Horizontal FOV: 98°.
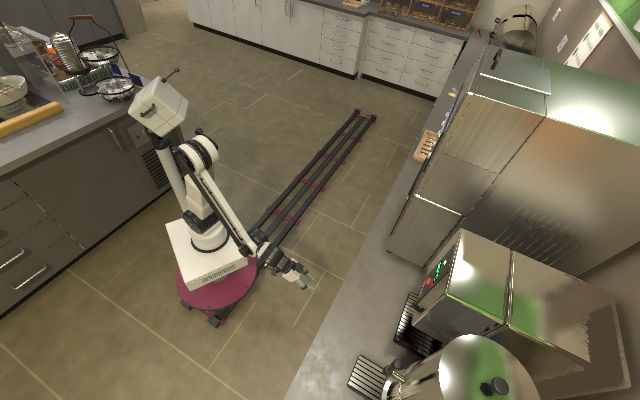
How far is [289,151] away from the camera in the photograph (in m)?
2.885

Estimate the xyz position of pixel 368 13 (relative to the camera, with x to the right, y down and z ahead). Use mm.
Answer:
(599, -2303, 3439)

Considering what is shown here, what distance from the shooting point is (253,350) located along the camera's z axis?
166.1 cm

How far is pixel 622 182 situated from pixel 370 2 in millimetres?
4038

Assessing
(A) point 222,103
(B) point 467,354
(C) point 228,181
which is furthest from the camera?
(A) point 222,103

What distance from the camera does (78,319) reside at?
1683 mm

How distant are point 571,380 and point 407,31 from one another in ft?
12.318

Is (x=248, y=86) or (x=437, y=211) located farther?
(x=248, y=86)

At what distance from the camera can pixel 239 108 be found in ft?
10.870

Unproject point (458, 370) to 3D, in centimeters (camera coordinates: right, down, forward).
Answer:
(26.6, 32.7, 53.4)

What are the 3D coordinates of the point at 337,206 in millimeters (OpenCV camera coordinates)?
(154, 57, 2458)

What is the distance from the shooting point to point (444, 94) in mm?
2183

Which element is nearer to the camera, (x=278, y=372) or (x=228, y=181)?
(x=278, y=372)

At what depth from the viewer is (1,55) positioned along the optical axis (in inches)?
65.13

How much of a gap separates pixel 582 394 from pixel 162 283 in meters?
2.070

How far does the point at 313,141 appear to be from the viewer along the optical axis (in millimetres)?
3031

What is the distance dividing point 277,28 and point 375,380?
4452mm

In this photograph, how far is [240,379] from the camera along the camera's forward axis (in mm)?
1561

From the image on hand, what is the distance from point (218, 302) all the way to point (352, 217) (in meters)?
1.259

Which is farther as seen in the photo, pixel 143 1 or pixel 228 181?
pixel 143 1

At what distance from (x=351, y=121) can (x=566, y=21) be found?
1.977m

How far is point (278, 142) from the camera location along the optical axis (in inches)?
116.70

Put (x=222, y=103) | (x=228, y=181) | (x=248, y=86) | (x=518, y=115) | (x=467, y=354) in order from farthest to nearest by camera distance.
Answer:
(x=248, y=86) → (x=222, y=103) → (x=228, y=181) → (x=518, y=115) → (x=467, y=354)
